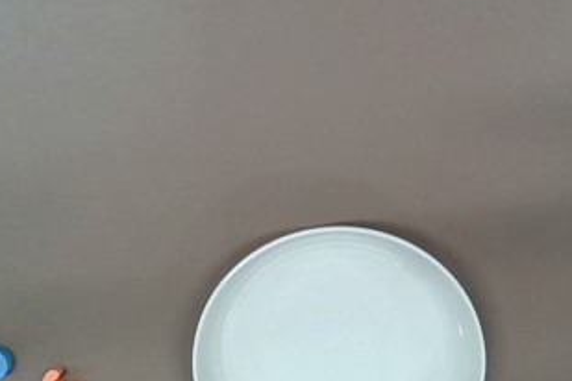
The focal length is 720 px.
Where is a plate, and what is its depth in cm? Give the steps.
Pixel: (341, 359)
Edge pixels: (193, 361), (484, 361)
Size in pixels = 484 - 193 = 291 px
Physical size ~ 19.8 cm
Depth = focal length * physical size / size in pixels = 720 * 19.8 / 291 = 49.0 cm
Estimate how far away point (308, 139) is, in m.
0.48
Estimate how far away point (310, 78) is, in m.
0.47
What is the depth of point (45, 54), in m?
0.47
